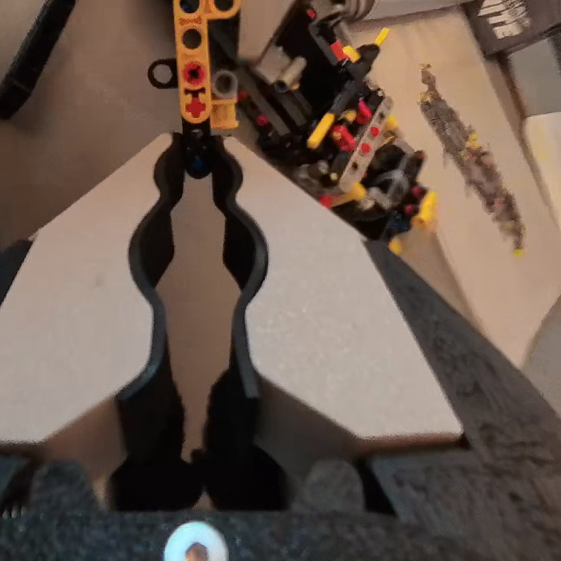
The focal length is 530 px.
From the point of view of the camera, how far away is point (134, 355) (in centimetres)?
7.5

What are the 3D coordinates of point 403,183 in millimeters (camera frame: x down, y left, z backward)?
(-56, -64, -294)

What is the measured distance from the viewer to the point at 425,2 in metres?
0.369

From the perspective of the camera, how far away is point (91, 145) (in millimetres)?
195

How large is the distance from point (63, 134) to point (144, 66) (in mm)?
55

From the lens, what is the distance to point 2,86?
0.153 m

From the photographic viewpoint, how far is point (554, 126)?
565mm

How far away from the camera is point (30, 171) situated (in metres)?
0.176

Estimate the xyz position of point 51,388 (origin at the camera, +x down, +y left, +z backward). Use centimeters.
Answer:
(1.4, 3.1, -6.9)

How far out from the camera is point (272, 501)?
0.222 meters

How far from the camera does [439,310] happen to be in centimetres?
8.8
